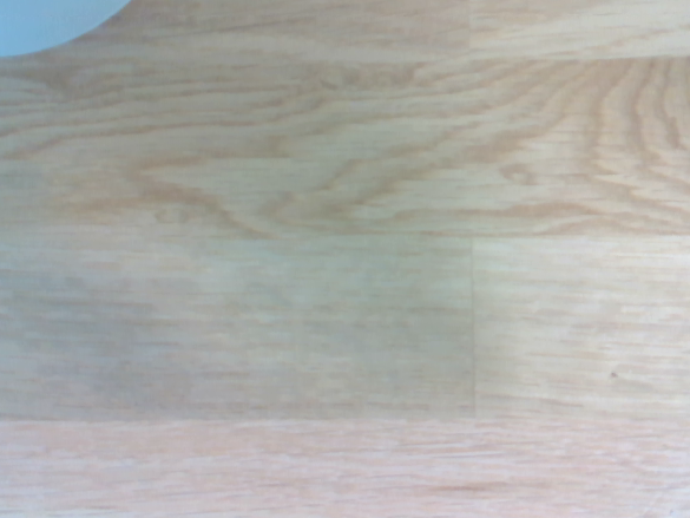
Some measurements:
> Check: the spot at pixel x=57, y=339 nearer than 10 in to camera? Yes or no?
yes
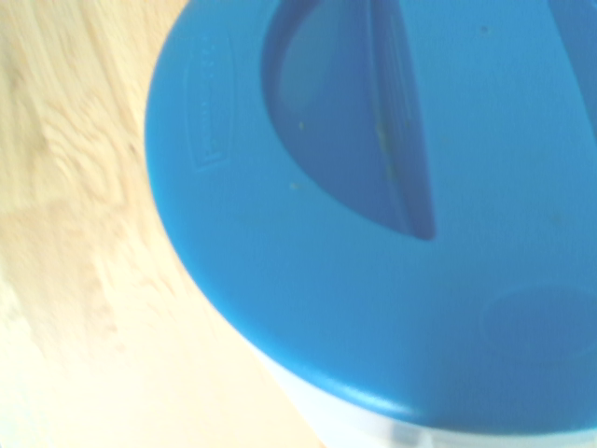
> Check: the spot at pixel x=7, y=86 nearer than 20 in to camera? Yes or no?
yes
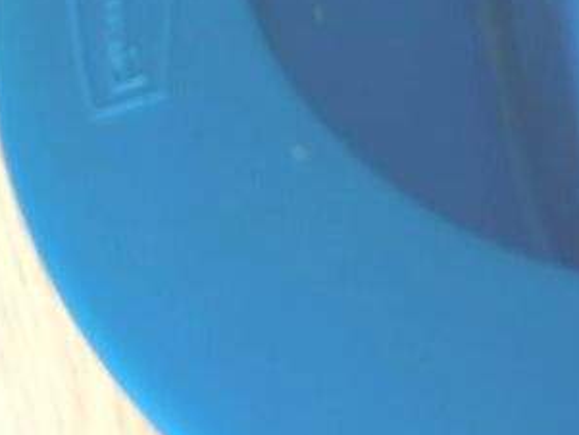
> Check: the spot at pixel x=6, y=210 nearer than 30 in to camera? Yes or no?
yes
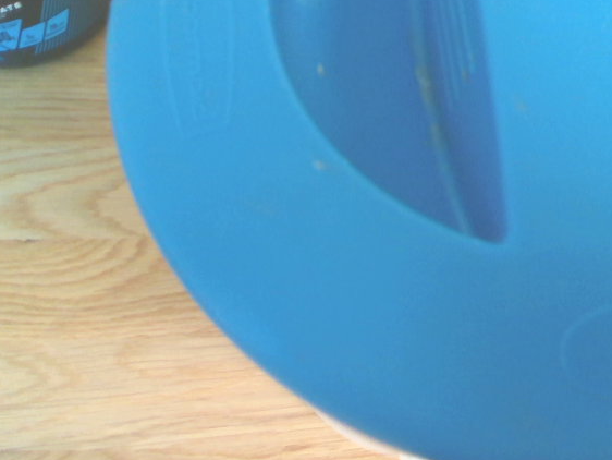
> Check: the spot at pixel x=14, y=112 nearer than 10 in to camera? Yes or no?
no
